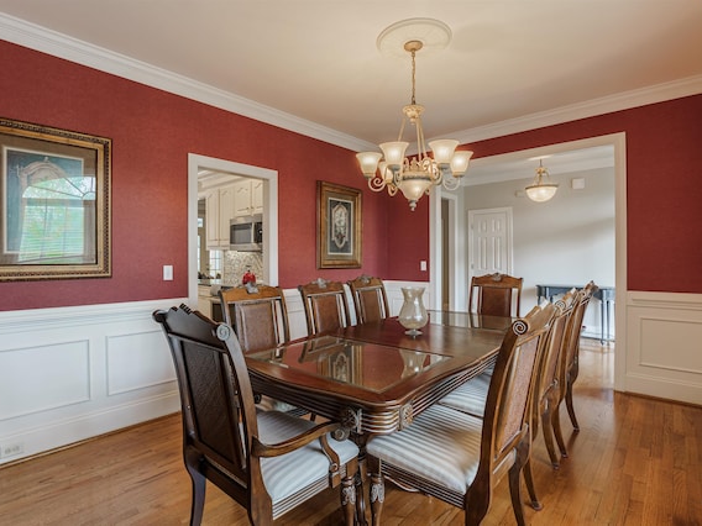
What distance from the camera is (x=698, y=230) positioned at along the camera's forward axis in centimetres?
336

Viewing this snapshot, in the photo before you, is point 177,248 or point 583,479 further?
point 177,248

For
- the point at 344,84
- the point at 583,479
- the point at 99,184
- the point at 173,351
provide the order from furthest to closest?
the point at 344,84
the point at 99,184
the point at 583,479
the point at 173,351

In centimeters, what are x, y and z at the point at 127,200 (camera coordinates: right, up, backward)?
(-160, 45, -285)

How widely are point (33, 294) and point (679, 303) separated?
15.7 ft

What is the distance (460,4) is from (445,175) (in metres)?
0.94

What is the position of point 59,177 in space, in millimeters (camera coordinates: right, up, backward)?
(-1866, 551, -2523)

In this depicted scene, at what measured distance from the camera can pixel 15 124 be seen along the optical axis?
235cm

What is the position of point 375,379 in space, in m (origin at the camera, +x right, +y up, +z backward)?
(0.10, -0.48, -1.65)

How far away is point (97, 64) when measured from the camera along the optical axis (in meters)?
2.69

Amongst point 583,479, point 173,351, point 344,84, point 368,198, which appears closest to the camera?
point 173,351

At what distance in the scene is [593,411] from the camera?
3.24 metres

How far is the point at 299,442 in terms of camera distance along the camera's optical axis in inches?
53.3

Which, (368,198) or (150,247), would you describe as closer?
(150,247)

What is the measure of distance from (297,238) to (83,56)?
2248mm

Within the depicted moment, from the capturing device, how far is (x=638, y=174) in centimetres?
362

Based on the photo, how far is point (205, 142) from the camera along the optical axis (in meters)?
3.33

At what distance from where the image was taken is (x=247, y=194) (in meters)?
4.93

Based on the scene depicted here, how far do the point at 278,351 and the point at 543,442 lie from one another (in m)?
1.90

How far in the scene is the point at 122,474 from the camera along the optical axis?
2.23m

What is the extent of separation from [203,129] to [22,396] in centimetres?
228

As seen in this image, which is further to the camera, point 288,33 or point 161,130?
point 161,130

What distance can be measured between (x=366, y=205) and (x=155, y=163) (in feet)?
8.74
